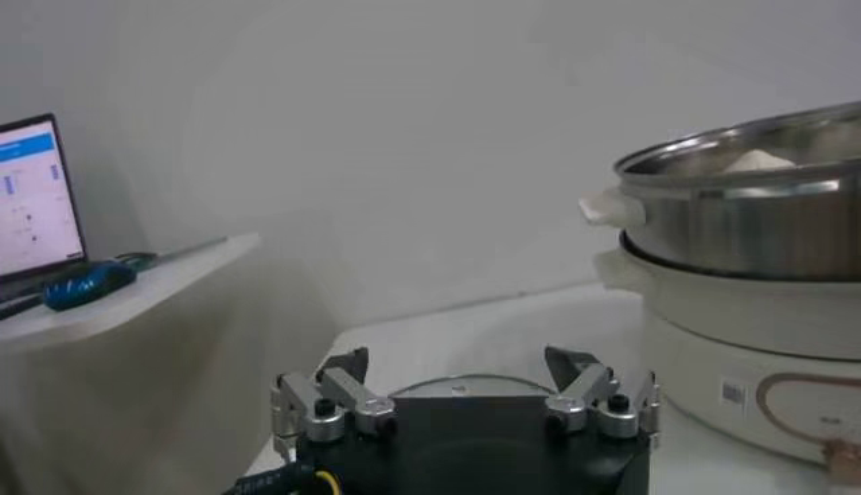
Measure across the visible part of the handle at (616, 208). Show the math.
Real size ≈ 5.6 cm
Endpoints: (580, 208), (643, 208)
Size in the image = 643 - 580 = 63 px
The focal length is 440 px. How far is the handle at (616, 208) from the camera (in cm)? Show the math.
Distance = focal length × real size / size in the image = 440 × 5.6 / 63 = 39.1 cm
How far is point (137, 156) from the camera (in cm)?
75.4
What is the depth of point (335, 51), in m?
0.682
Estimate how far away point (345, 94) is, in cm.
69.7
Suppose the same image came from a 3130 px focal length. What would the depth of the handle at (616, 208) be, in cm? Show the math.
Distance = focal length × real size / size in the image = 3130 × 5.6 / 63 = 278.2 cm
